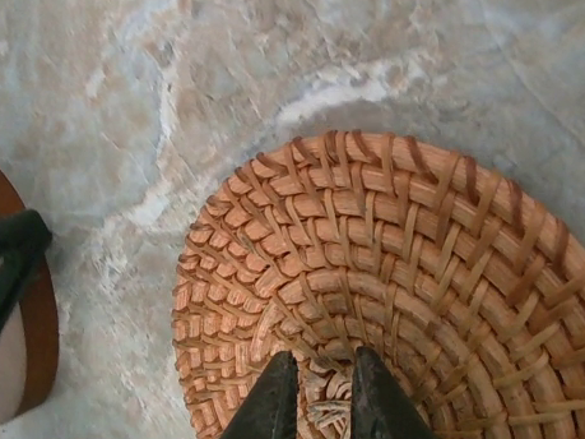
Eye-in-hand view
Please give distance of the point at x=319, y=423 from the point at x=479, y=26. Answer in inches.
3 in
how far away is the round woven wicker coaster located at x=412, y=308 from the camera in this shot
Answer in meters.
0.09 m
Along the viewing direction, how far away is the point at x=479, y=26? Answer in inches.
3 in
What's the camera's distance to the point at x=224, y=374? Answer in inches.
5 in
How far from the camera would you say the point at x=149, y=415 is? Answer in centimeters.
16 cm
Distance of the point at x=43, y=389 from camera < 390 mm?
Yes
